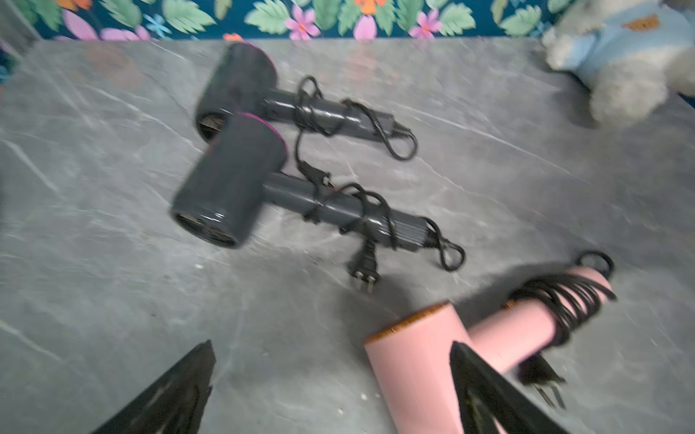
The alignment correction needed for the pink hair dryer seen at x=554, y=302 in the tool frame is 18.1 centimeters right and 6.1 centimeters down.
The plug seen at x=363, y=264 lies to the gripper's right.
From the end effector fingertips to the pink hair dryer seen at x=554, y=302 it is 21.0 centimeters.
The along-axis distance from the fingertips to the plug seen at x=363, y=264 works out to 13.4 centimeters.
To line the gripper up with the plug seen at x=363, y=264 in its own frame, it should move 2.7 centimeters right and 5.9 centimeters down.
